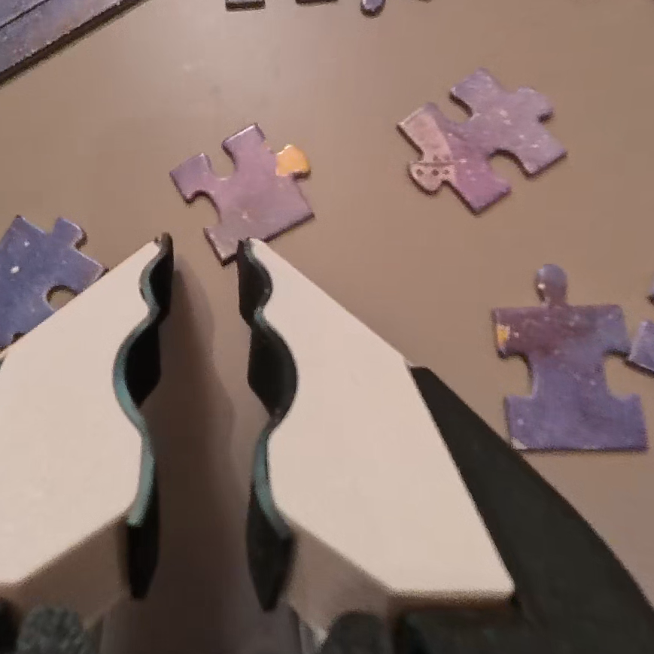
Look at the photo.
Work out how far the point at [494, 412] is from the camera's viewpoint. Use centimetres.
Maybe 14.8 centimetres.
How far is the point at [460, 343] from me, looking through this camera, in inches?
About 6.0 inches from the camera.
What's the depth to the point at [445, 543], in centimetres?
About 7.3 centimetres.
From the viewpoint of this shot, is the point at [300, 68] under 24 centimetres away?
yes
